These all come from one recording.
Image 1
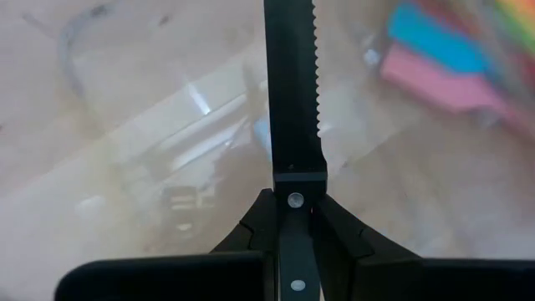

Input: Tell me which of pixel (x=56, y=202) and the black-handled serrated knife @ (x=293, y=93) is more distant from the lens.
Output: Pixel (x=56, y=202).
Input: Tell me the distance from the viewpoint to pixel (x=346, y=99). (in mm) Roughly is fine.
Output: Roughly 165 mm.
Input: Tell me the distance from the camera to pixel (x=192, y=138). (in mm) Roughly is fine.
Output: Roughly 154 mm.
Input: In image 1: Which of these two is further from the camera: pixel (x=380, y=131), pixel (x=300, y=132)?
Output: Pixel (x=380, y=131).
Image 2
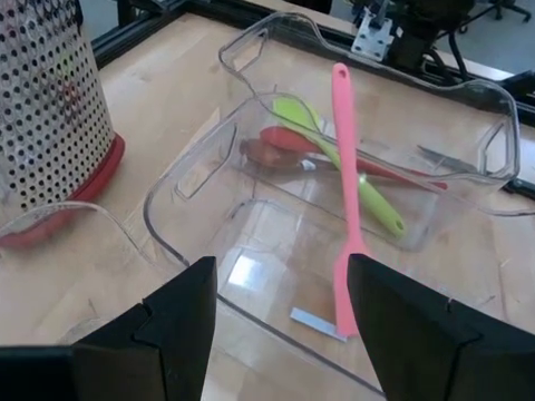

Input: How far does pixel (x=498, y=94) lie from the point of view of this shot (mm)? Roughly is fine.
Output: Roughly 555 mm.
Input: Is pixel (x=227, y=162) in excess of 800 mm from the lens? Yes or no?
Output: No.
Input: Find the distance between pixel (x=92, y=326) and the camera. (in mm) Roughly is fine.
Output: Roughly 241 mm.
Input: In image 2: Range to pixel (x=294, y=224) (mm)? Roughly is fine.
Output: Roughly 340 mm.
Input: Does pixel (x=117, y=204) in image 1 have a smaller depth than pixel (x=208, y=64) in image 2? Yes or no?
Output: Yes.
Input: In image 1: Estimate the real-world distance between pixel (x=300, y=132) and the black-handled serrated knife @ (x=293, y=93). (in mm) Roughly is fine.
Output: Roughly 13 mm.
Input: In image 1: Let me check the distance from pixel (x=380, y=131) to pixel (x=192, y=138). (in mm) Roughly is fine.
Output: Roughly 113 mm.
